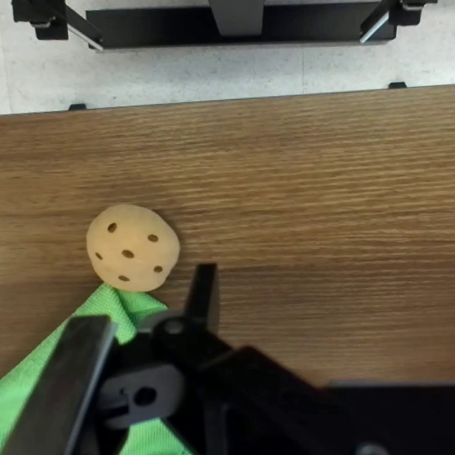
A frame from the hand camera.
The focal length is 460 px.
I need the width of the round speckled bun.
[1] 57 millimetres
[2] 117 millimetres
1
